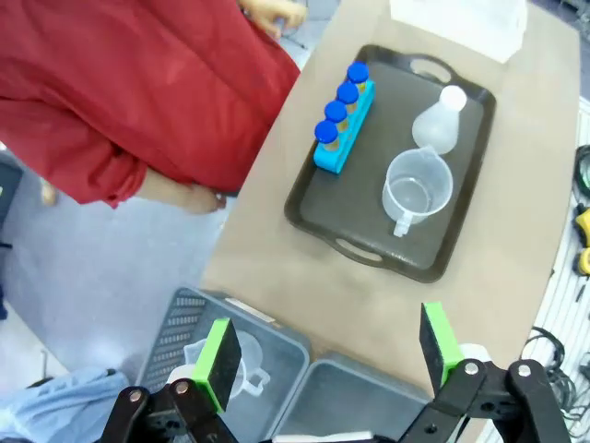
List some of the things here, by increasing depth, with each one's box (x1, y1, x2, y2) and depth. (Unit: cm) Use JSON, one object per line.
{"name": "white plastic container", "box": [181, 330, 270, 400], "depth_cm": 47.9}
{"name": "white plastic container", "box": [412, 86, 467, 155], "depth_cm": 48.6}
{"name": "gray plastic basket", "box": [276, 353, 431, 440], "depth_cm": 52.0}
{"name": "blue tube rack", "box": [313, 79, 375, 174], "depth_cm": 53.2}
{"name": "gray plastic basket", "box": [137, 288, 310, 442], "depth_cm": 53.9}
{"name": "clear plastic measuring cup", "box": [383, 147, 453, 237], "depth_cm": 55.6}
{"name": "dark gray tray", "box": [285, 45, 496, 282], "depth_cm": 57.0}
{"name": "yellow black tool", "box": [572, 204, 590, 276], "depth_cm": 57.2}
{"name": "white plastic container", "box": [390, 0, 527, 64], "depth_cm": 57.6}
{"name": "light blue cloth", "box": [0, 368, 129, 443], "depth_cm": 101.7}
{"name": "black cable", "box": [282, 0, 341, 50], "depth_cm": 166.3}

